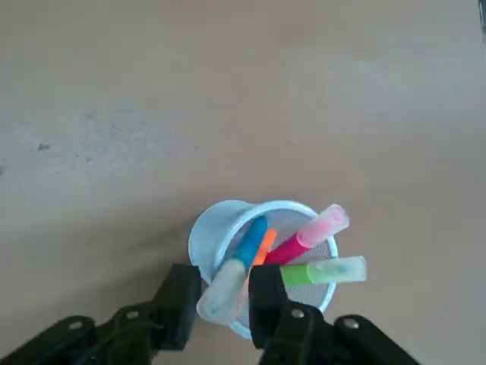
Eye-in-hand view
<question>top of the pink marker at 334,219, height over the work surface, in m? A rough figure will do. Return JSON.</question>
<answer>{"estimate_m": 0.11}</answer>
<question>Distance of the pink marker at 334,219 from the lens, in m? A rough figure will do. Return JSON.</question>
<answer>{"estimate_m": 0.19}</answer>
